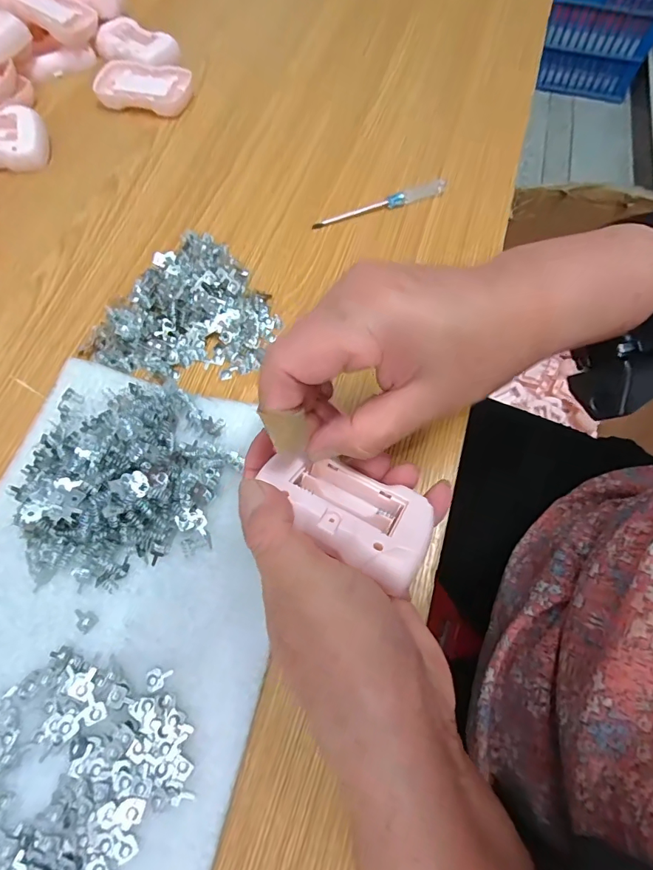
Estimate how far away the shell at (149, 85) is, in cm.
43.1
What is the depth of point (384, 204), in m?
0.373
